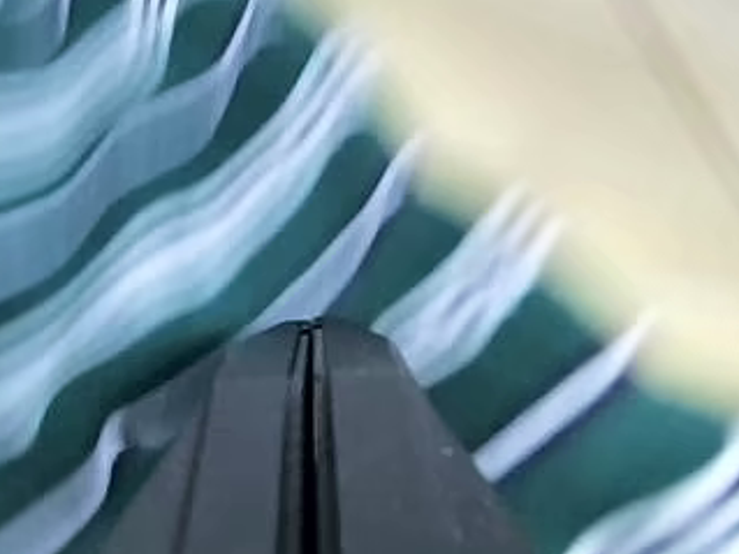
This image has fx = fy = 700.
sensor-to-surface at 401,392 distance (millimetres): 77
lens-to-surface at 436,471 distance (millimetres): 68
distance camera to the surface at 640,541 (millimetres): 149
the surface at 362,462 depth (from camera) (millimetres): 67
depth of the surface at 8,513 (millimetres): 122
